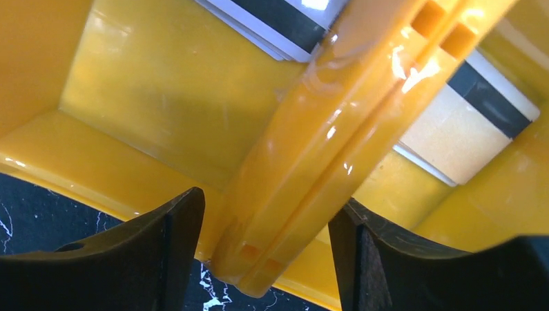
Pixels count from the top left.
Roughly how far is the spot at pixel x=331, y=151 from the spot at pixel x=546, y=68 in the actual scene? ~13 cm.
In this picture, how far from the camera is the tray divider wall near x=310, y=162? ~9 cm.
How far is the spot at pixel x=546, y=68 from where the picture was taken? ~14 cm.
How far back from the lens is the spot at pixel x=28, y=206? ~19 cm.
Where along the depth axis is the spot at pixel x=137, y=48, counting from the camera? ~15 cm.
Estimate the distance between the camera and the spot at pixel x=331, y=151. ~9 cm.
Are the camera and the spot at pixel x=60, y=215 more than 10 cm apart? Write 1 for yes and 0 for no. 1
Which is at less depth: the spot at pixel x=31, y=213 or the spot at pixel x=114, y=123? The spot at pixel x=114, y=123.
